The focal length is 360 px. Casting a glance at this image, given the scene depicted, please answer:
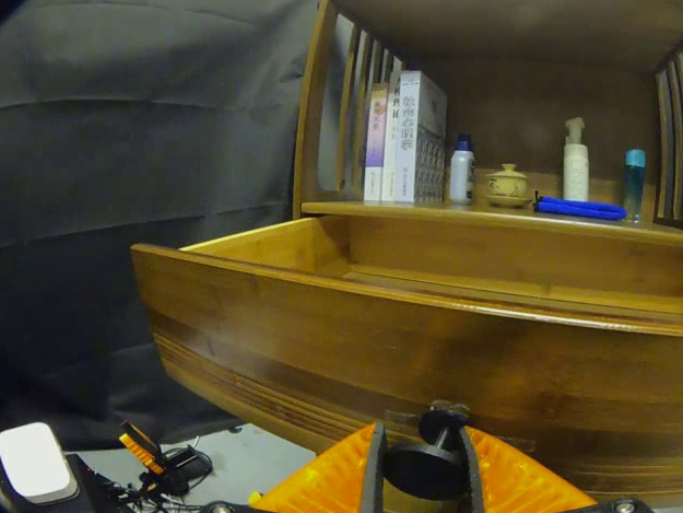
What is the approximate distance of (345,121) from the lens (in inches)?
20.10

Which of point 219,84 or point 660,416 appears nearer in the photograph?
point 660,416

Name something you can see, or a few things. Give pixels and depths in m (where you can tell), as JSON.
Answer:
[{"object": "small white bottle", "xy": [461, 171], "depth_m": 0.539}, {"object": "white rounded box", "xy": [35, 461]}, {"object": "tall white pump bottle", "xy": [576, 162], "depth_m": 0.483}, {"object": "squat lidded pot", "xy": [508, 186], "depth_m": 0.511}, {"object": "slim teal bottle", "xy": [633, 181], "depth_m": 0.428}]

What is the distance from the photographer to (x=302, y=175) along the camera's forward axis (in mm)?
438

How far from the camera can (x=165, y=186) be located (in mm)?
832

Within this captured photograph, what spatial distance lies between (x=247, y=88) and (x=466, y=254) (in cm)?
92.5

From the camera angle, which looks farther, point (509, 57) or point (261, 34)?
point (261, 34)

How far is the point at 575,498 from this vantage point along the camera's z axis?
0.195ft

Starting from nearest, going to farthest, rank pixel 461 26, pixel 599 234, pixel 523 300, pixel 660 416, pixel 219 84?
1. pixel 660 416
2. pixel 599 234
3. pixel 523 300
4. pixel 461 26
5. pixel 219 84

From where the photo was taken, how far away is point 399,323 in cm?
14.6

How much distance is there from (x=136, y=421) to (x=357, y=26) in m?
1.232

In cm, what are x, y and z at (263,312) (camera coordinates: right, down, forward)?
(-4.2, 3.3, 18.7)

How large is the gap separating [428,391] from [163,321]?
21.5cm

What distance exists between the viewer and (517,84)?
57.7 centimetres

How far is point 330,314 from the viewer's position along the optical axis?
164 millimetres

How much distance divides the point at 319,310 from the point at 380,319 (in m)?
0.032

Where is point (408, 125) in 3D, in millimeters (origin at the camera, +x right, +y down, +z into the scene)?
(92, -232, 509)

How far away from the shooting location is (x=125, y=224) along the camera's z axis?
76.5 centimetres
